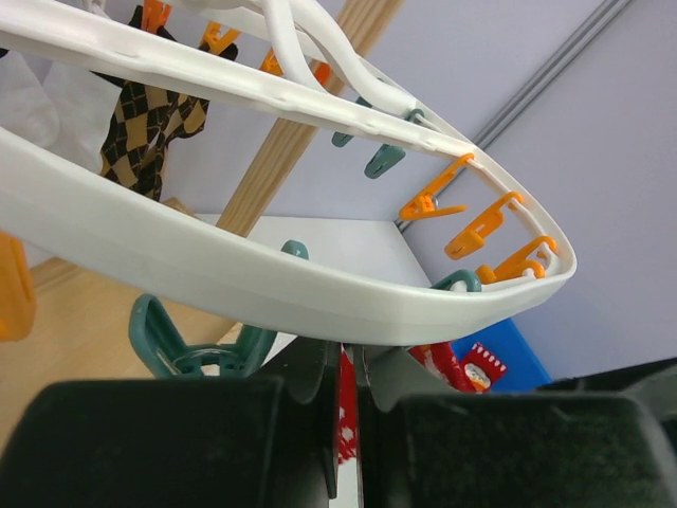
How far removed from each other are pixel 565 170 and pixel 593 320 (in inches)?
11.89

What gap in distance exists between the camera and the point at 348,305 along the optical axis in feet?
0.28

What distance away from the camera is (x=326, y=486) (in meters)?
0.07

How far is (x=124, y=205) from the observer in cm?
6.9

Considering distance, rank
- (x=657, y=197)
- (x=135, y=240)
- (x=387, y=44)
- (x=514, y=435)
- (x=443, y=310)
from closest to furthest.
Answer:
(x=514, y=435) < (x=135, y=240) < (x=443, y=310) < (x=387, y=44) < (x=657, y=197)

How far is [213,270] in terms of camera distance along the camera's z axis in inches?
2.87

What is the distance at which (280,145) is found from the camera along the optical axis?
51.4 cm

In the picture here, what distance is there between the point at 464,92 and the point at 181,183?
555 millimetres

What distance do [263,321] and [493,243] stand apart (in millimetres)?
966

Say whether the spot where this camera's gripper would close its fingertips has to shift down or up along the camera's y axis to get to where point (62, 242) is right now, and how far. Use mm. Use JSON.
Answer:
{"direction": "up", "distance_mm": 21}

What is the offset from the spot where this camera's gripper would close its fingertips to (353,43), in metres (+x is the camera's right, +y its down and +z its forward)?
(0.009, -0.235, 0.273)

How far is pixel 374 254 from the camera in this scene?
980 mm

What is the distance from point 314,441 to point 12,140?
7.0 centimetres

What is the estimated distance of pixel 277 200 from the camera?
82.5cm

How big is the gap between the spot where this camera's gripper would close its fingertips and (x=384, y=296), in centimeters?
6.0

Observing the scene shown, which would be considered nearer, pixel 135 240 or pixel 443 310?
pixel 135 240

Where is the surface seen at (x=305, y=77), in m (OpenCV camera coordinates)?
(-0.020, -0.093, 0.215)

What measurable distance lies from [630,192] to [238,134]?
70.8 cm

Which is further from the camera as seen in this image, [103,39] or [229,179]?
[229,179]

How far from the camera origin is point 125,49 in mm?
138

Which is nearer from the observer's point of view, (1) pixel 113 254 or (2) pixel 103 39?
(1) pixel 113 254

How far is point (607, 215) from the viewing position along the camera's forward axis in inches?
30.71

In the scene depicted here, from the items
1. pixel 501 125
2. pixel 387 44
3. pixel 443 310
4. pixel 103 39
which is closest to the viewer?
pixel 443 310

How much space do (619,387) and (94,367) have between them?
0.55 m

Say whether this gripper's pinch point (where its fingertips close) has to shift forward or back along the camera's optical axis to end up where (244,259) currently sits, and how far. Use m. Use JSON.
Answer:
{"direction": "back", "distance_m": 0.075}

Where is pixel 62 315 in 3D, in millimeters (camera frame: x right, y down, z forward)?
(-360, 78, 523)

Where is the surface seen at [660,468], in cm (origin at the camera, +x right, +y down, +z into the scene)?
(2.3, 1.6, 3.0)
